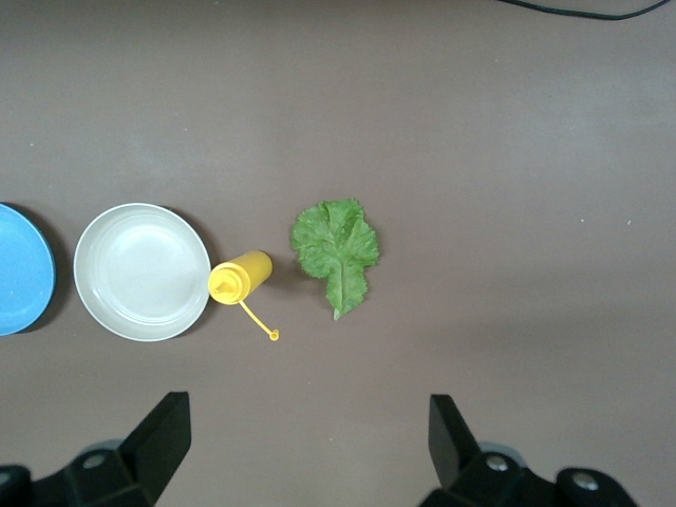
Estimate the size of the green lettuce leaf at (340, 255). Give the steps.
Actual span ≈ 14.9 cm
Opposite edges: (315, 205), (363, 299)
Span in the image = √((363 - 315)² + (299 - 205)²) = 106 px
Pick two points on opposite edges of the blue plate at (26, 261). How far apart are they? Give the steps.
Actual span ≈ 15.5 cm
Opposite edges: (27, 220), (27, 325)
Span in the image = 325 - 220 = 105 px
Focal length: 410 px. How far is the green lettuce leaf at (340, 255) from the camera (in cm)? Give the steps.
Depth = focal length · actual span / span in the image = 410 · 14.9 / 106 = 57.6 cm
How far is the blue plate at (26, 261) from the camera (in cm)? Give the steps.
Depth = focal length · actual span / span in the image = 410 · 15.5 / 105 = 60.5 cm
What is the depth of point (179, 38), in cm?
55.3
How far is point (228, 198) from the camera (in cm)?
58.1
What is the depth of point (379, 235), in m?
0.58
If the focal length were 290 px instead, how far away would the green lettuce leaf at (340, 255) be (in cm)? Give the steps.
Depth = focal length · actual span / span in the image = 290 · 14.9 / 106 = 40.8 cm
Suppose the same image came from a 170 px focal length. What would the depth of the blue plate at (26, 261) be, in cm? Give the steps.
Depth = focal length · actual span / span in the image = 170 · 15.5 / 105 = 25.1 cm
